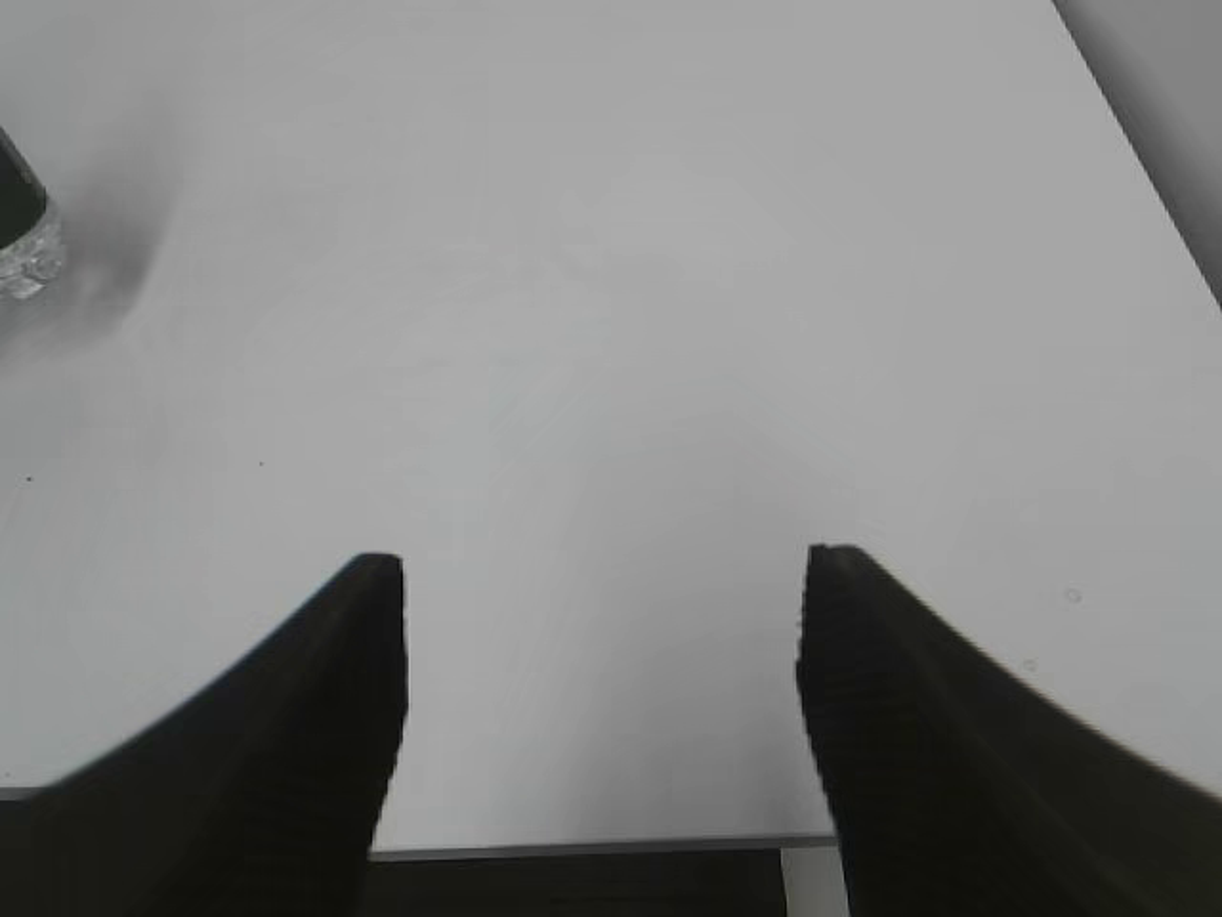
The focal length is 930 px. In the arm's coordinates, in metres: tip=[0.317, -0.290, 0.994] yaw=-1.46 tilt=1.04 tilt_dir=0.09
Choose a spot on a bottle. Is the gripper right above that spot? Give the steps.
Bottle: pixel (31, 230)
Where the gripper would land: (575, 902)
Offset right in the picture: about -0.231 m
Offset up in the picture: about 0.249 m
Picture right, in the arm's axes = (cos(yaw), sin(yaw)) = (cos(-1.46), sin(-1.46)) = (0.111, -0.994)
Picture up, in the arm's axes = (-sin(yaw), cos(yaw)) = (0.994, 0.111)
Move = offset right * picture right + offset up * picture up = -0.231 * (0.111, -0.994) + 0.249 * (0.994, 0.111) = (0.222, 0.257) m
Target = tip + move = (0.317, -0.290) + (0.222, 0.257) = (0.539, -0.033) m
Length of the move = sqrt(0.222^2 + 0.257^2) = 0.340 m
Lined up (within 0.02 m)? 0.340 >= 0.02, so no
